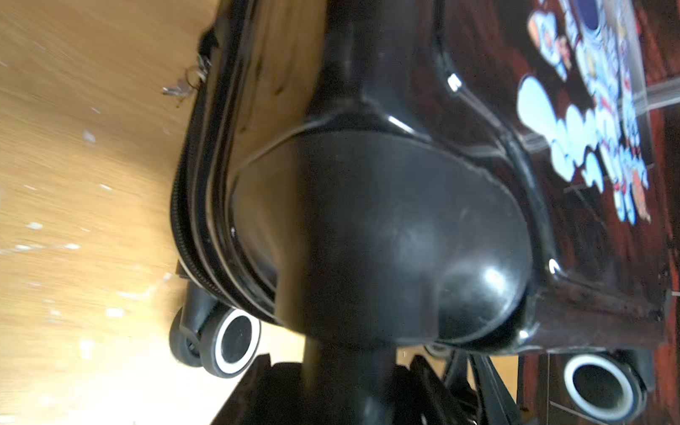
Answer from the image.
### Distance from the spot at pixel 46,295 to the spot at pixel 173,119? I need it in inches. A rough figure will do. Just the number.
6

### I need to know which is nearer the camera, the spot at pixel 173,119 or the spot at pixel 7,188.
spot at pixel 7,188

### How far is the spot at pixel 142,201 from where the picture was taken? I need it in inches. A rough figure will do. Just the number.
9

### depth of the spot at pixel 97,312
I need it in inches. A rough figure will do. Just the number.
8

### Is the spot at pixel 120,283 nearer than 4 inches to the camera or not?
No

